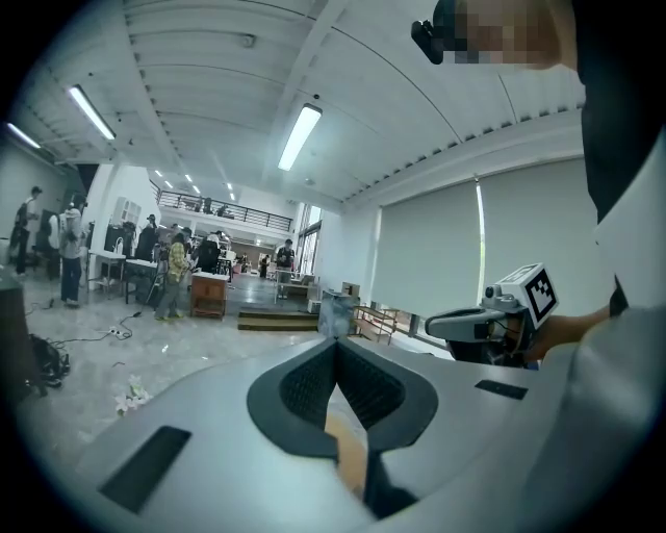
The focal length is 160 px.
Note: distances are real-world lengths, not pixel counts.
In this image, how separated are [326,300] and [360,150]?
255.1 centimetres

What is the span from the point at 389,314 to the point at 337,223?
2759 mm

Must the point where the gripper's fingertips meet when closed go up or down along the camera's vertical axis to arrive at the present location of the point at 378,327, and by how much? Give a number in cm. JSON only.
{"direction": "down", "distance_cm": 98.0}

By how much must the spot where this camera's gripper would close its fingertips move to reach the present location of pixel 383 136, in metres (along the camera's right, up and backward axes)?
(0.629, 1.693, -1.578)

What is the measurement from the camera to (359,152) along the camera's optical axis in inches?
81.54

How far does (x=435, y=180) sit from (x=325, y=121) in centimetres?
169.6

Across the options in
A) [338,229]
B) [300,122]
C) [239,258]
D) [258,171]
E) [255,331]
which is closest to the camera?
[300,122]

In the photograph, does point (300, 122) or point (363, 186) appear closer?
point (300, 122)

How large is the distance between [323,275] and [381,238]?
2126mm

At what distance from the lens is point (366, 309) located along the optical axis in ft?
8.11

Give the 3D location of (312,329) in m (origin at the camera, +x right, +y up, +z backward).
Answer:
(-0.438, -1.344, -2.985)

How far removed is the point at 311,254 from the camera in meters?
5.39

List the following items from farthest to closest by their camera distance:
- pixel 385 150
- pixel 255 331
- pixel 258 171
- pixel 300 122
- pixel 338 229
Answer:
pixel 338 229 → pixel 258 171 → pixel 255 331 → pixel 385 150 → pixel 300 122

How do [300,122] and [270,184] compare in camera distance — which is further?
[270,184]

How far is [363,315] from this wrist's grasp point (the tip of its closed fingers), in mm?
2863

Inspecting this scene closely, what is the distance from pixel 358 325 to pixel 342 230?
2.33 m

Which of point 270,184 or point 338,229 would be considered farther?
point 338,229

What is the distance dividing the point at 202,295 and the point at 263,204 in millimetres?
3731

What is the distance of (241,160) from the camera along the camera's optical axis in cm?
237.9

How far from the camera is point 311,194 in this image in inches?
137.56

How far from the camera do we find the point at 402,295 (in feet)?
7.77

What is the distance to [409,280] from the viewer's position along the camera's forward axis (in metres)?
2.29

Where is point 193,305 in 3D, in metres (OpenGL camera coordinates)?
(-2.538, -0.777, -2.210)

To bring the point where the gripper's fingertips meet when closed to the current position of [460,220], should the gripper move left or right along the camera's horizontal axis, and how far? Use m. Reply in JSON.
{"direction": "right", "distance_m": 1.614}

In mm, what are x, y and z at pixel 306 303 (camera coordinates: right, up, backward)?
(-763, -1116, -4148)

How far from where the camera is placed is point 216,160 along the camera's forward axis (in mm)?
2308

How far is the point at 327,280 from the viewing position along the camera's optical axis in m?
4.21
